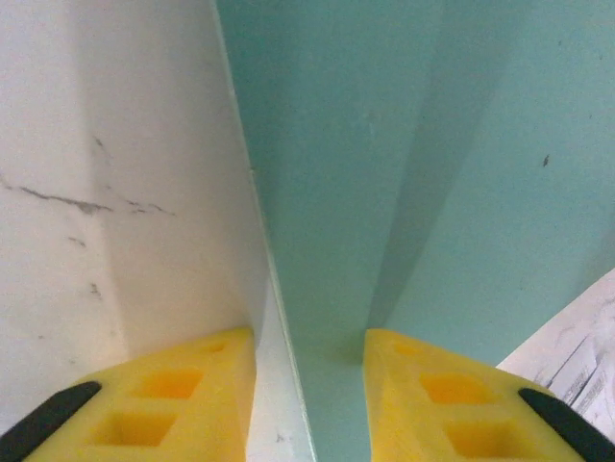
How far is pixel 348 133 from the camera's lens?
3.12 inches

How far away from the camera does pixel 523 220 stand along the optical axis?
0.438ft

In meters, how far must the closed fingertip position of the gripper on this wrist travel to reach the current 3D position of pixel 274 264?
0.027

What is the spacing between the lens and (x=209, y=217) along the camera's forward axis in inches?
2.82

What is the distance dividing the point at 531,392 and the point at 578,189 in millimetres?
120

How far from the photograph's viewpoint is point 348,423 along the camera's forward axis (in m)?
0.120

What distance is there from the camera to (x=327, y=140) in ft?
0.253

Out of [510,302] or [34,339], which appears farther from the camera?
[510,302]

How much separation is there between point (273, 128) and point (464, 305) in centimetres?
9.9

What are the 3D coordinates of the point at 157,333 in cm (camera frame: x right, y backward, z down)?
(-3.0, -7.5, 2.1)

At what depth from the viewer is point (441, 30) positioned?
0.083 metres

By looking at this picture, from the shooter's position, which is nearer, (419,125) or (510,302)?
(419,125)

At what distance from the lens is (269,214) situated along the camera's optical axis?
7.7 cm

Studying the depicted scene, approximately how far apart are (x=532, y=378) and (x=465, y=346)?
97 millimetres

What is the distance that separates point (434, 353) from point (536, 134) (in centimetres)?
8.5

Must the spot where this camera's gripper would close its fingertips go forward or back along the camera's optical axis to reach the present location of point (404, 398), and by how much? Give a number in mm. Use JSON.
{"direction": "back", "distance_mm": 35}

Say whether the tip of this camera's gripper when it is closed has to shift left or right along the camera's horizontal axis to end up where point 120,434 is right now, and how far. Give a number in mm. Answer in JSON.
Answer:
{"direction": "left", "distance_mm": 30}

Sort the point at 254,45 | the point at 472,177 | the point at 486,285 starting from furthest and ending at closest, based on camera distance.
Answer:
the point at 486,285 → the point at 472,177 → the point at 254,45

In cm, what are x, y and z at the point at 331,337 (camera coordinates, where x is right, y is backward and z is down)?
(0.7, -10.0, 2.9)

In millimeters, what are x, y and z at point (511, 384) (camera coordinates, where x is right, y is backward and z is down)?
(36, -65, 27)

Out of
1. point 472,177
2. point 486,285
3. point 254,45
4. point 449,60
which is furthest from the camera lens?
point 486,285

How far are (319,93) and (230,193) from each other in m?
0.026

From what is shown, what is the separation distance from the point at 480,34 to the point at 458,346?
0.107 m

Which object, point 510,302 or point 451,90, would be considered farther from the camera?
point 510,302

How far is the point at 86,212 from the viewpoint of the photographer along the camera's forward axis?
6.0 cm

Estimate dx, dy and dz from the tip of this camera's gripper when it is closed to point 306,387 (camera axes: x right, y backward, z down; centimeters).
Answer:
(-0.1, -0.7, 1.4)

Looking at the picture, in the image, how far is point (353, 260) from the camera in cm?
9.4
